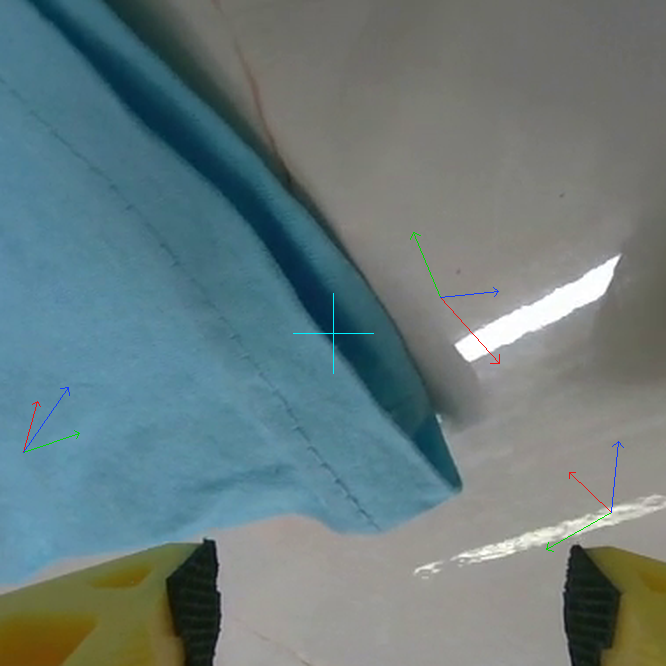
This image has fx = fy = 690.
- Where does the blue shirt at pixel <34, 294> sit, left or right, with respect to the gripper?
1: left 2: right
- 1
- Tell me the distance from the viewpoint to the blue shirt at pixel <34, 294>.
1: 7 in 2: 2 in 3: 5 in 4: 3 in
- 3
